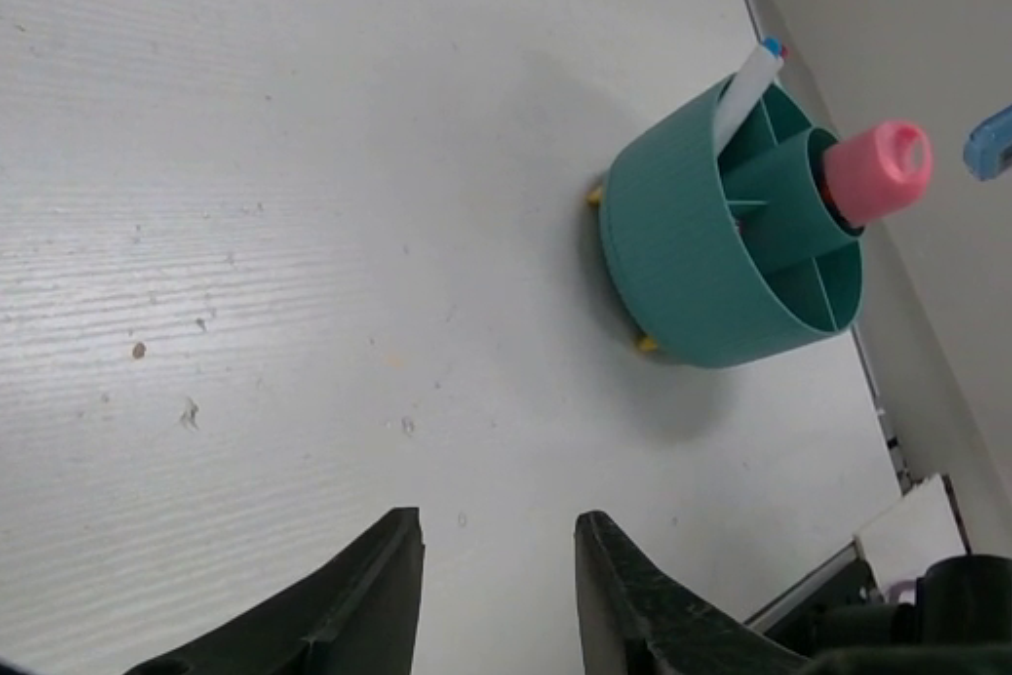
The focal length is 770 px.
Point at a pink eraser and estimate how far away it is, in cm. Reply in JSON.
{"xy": [878, 170], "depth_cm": 35.5}
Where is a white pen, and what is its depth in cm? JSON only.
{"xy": [761, 67], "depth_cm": 38.6}
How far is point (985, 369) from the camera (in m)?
0.670
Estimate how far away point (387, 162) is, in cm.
35.0
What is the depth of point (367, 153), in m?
0.343
